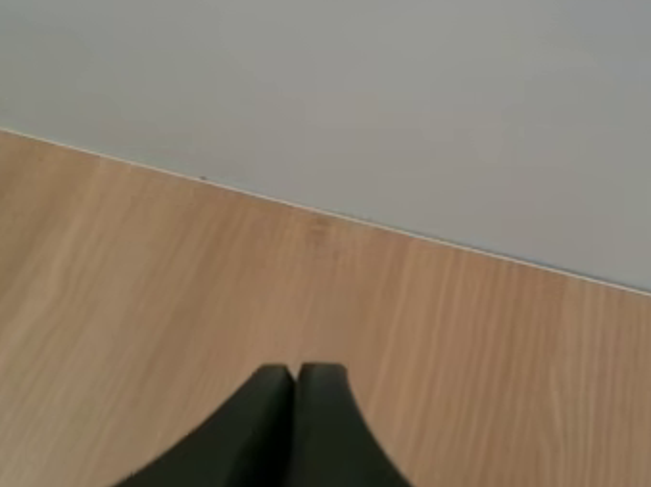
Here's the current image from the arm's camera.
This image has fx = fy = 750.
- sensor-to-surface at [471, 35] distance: 26 centimetres
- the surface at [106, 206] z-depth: 41 centimetres
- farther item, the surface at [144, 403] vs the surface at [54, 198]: The surface at [54, 198]
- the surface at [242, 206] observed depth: 41 centimetres
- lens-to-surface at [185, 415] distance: 35 centimetres
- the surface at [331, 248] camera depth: 39 centimetres
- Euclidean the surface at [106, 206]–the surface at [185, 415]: 13 centimetres
